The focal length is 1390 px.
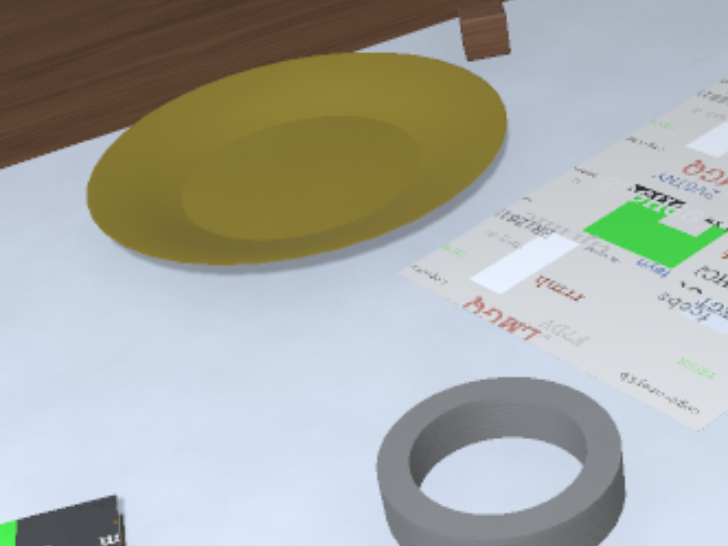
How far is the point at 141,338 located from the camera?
760 mm

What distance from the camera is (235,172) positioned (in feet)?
2.941

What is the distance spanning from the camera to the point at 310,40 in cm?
277.8

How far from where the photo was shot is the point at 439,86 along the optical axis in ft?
3.012

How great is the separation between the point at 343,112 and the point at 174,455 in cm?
34.1

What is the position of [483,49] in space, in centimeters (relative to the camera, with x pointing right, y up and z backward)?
(8.2, 15.5, -97.7)

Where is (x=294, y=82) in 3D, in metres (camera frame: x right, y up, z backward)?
(-0.048, 0.132, -0.966)

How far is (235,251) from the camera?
0.798 metres

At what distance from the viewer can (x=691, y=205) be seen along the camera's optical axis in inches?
30.61

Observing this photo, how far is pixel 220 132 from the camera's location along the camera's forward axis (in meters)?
0.940

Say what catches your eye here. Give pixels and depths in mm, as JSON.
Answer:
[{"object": "block", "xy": [483, 29], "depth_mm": 969}, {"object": "plate", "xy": [297, 158], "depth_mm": 897}]

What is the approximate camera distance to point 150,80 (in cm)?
275.6
